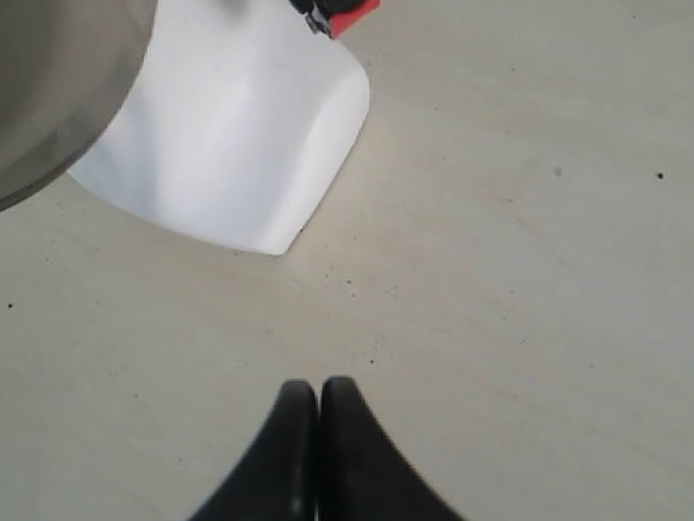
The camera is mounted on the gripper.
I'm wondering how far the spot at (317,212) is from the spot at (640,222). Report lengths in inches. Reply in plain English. Somewhere around 6.7 inches.
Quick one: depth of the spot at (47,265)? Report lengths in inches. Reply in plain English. The spot at (47,265) sits about 16.0 inches away.
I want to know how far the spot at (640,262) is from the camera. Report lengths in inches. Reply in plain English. Maybe 13.5 inches.
